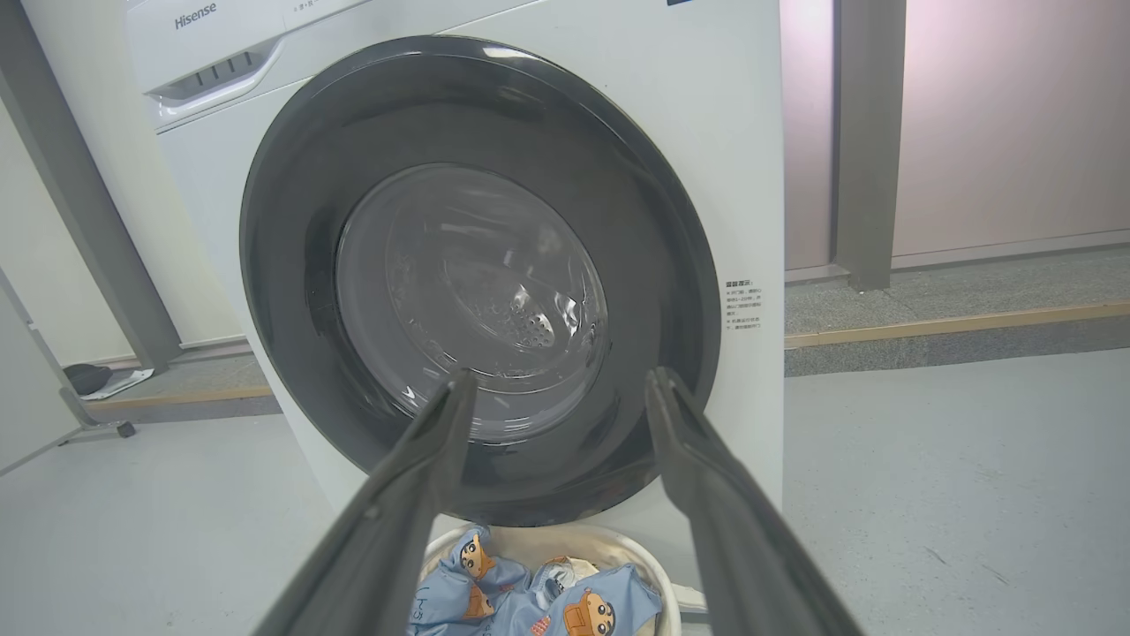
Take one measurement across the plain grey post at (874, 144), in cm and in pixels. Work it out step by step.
Actual size ≈ 15.6 cm
Opposite edges: (836, 144), (899, 145)
Size in pixels = √((899 - 836)² + (145 - 144)²) = 63 px
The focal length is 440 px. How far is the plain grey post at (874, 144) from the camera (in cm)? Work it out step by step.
Distance = focal length × actual size / size in pixels = 440 × 15.6 / 63 = 109.0 cm
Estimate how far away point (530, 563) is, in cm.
53.5
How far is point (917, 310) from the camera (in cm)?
104.3
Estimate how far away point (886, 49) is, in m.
1.006
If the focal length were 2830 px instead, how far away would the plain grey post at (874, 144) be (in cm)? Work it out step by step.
Distance = focal length × actual size / size in pixels = 2830 × 15.6 / 63 = 700.8 cm
